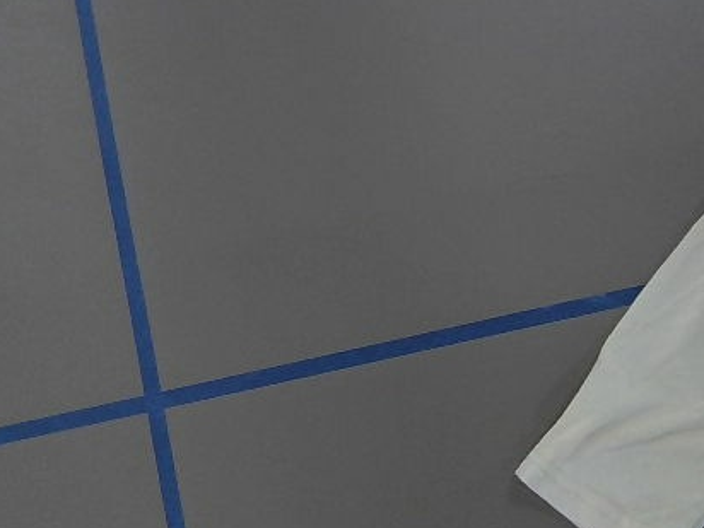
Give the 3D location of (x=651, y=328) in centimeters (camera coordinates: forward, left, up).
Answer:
(40.8, -15.7, -3.4)

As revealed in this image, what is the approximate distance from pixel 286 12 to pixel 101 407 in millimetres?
240

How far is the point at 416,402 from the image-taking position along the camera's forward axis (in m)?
0.42

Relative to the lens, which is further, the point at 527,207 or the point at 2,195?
the point at 2,195

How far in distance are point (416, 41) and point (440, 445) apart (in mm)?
221

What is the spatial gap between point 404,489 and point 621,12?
285 millimetres

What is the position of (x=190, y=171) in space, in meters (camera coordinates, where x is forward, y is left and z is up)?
(0.446, 0.089, 0.051)

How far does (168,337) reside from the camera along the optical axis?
1.440 feet

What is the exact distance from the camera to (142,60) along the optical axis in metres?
0.46

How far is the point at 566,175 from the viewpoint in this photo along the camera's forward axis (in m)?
0.43

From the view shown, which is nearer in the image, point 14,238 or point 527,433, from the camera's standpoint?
point 527,433

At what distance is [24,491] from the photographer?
43.8 centimetres

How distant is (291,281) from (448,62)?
0.487 ft

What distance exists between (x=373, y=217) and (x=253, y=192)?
0.07m

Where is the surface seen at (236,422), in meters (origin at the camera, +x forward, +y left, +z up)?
(0.431, 0.062, -0.085)

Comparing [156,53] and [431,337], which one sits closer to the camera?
[431,337]

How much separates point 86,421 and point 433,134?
24.4 cm

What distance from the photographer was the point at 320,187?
43.9 cm

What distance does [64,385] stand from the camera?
44.2 centimetres

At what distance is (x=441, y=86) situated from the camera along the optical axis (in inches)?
17.21

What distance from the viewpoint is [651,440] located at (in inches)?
15.90
